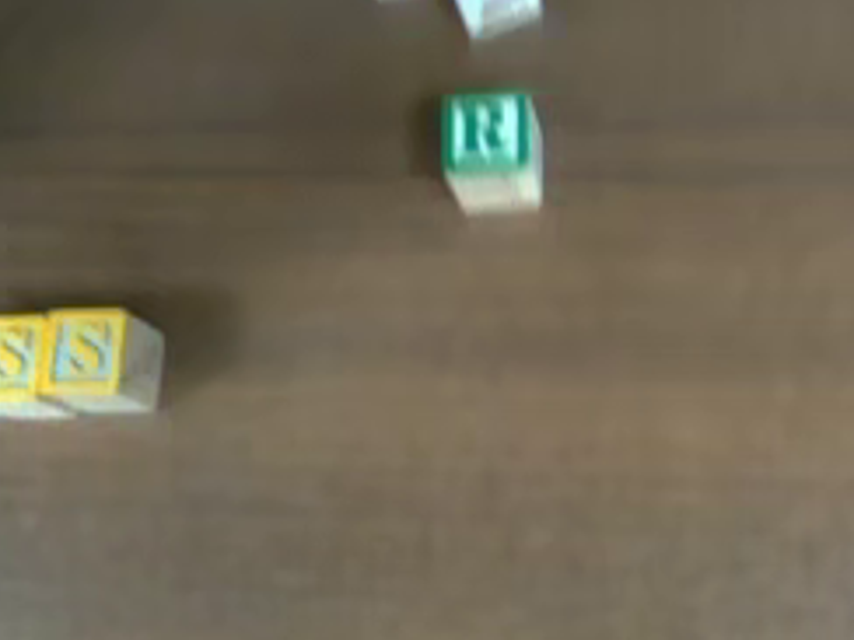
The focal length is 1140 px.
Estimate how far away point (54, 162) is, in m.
0.457
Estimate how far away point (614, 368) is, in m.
0.396
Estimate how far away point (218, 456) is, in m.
0.413
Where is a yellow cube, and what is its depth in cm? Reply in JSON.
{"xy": [1, 386], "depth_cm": 40.1}
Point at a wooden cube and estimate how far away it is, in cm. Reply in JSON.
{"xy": [103, 372], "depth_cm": 39.6}
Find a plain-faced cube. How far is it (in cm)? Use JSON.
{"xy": [491, 127], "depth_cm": 39.3}
